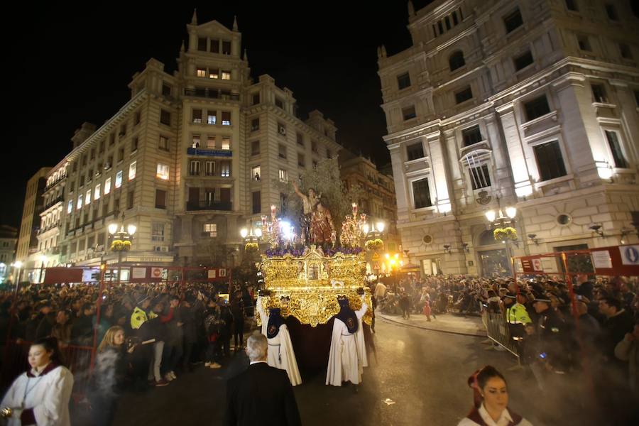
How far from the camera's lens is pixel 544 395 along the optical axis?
5742 mm

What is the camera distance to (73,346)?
21.0 ft

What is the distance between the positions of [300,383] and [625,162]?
2309 cm

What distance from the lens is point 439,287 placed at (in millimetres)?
17516

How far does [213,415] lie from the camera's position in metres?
5.55

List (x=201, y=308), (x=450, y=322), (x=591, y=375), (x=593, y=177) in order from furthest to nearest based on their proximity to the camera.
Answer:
(x=593, y=177) > (x=450, y=322) > (x=201, y=308) > (x=591, y=375)

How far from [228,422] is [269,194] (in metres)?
27.9

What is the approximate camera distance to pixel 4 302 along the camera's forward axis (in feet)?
32.3

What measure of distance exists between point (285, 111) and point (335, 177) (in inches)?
643

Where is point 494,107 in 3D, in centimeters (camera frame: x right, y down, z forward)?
(1343, -809, 2205)

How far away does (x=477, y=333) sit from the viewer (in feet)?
36.5

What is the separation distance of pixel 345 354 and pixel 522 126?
70.6 ft

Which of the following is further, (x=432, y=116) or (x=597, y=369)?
(x=432, y=116)

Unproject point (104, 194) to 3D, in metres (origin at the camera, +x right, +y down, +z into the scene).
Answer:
(-24.41, -2.14, 32.66)

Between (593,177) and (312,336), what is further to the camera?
(593,177)

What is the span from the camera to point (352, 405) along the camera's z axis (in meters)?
5.79

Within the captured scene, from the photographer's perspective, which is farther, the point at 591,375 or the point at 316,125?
the point at 316,125

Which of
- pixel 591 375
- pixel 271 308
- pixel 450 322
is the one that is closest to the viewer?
pixel 591 375

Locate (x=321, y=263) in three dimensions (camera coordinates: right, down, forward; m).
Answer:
(0.05, 1.56, 8.81)

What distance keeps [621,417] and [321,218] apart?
773 centimetres

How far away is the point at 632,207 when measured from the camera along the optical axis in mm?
16453

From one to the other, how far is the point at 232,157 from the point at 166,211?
8.47 meters

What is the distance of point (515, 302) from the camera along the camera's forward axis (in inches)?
304
